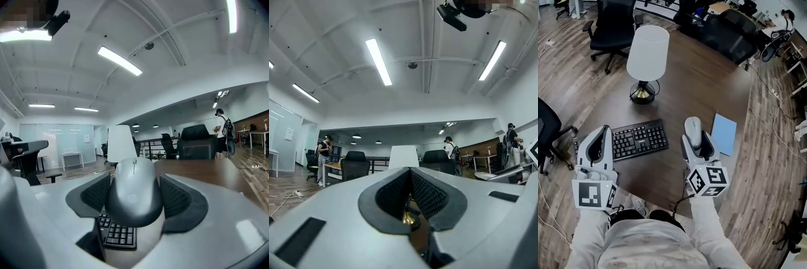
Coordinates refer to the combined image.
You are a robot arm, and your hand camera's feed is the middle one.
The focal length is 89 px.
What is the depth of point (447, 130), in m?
5.472
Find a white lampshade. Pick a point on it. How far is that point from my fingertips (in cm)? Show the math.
Where the fingertips would meet: pixel (417, 163), depth: about 11.0 cm
White lampshade: pixel (402, 155), depth: about 37.2 cm
Forward = object depth - fingertip depth = 37.2 - 11.0 = 26.2 cm
Right of the fingertips: about -4.8 cm
Down from the fingertips: about 8.9 cm
Total distance = sqrt(forward^2 + right^2 + down^2) = sqrt(26.2^2 + (-4.8)^2 + 8.9^2) = 28.1 cm
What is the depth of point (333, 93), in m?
3.312
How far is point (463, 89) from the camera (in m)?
3.395
